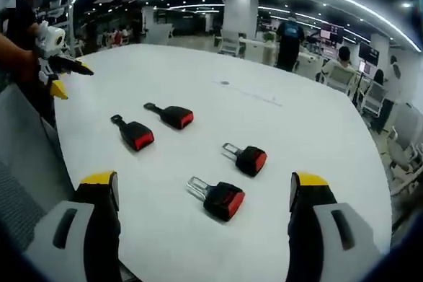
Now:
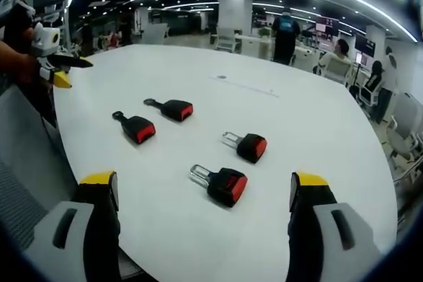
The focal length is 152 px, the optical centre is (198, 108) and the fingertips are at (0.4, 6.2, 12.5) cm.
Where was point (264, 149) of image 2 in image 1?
[263, 163]
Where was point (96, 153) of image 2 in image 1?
[94, 158]
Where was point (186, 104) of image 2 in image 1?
[186, 112]
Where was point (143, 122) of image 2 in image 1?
[141, 129]
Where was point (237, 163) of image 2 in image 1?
[235, 176]
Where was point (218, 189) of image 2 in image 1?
[215, 204]
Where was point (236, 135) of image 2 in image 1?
[235, 146]
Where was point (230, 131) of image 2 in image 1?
[230, 143]
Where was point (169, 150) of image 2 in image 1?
[167, 159]
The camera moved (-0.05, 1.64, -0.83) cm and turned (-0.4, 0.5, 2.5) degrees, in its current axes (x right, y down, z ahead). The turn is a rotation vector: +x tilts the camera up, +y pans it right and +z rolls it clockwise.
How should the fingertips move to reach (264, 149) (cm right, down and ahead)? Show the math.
Match in image 1: (263, 163)
Lens distortion: too large to triangulate
Estimated depth: about 26.4 cm
Right of the camera: about 12.5 cm
Down from the camera: about 7.8 cm
Offset = (right, down, depth) - fingertips = (12.5, 7.8, 26.4) - (0.4, 6.2, 12.5) = (12.1, 1.6, 13.9) cm
Between the fingers? no
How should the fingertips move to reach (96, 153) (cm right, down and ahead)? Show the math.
Match in image 1: (94, 158)
Lens distortion: too large to triangulate
Estimated depth: about 25.1 cm
Right of the camera: about -20.8 cm
Down from the camera: about 9.3 cm
Offset = (right, down, depth) - fingertips = (-20.8, 9.3, 25.1) - (0.4, 6.2, 12.5) = (-21.2, 3.1, 12.6) cm
Between the fingers? no
